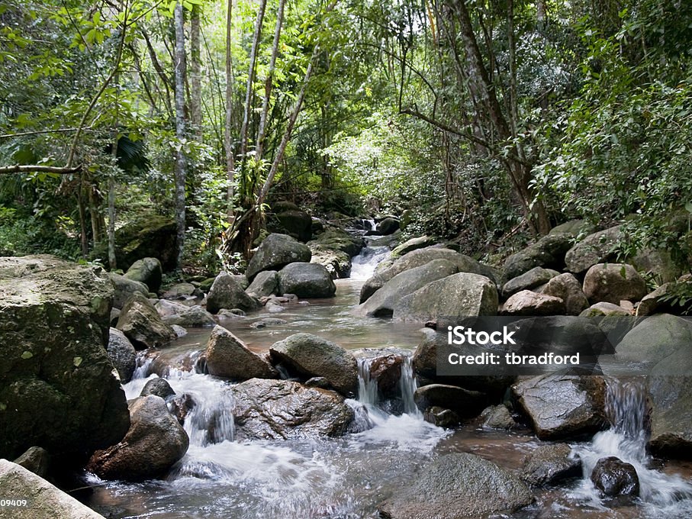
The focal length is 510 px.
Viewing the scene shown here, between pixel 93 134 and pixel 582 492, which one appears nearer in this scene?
pixel 582 492

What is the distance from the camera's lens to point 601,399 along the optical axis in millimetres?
4434

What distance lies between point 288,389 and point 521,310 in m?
3.35

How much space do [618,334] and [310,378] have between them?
3.47m

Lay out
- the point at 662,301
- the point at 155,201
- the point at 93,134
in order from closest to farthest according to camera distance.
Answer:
the point at 662,301
the point at 93,134
the point at 155,201

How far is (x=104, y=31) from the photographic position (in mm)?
3659

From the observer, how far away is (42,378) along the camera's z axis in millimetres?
3376

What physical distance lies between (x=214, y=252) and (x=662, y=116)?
34.2 ft

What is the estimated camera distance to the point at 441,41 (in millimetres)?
11335

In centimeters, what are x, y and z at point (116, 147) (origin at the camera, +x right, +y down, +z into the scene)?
(-454, -221, 1016)

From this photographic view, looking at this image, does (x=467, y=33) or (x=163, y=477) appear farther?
(x=467, y=33)

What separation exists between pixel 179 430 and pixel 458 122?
9683 mm

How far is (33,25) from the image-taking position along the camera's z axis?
7.81 meters

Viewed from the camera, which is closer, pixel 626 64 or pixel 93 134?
pixel 626 64

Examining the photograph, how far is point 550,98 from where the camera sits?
9.88m

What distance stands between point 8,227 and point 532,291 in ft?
34.1

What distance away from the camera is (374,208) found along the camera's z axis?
71.4ft

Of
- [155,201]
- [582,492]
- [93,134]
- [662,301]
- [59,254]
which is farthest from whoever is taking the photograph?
[155,201]

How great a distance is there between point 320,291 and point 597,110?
7.32 m

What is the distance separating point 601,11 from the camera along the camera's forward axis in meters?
7.99

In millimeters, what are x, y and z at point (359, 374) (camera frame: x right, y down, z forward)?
(147, 1220, 5373)

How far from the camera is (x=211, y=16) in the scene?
59.1 ft

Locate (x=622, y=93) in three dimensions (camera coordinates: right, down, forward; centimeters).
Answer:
(258, -155, 465)
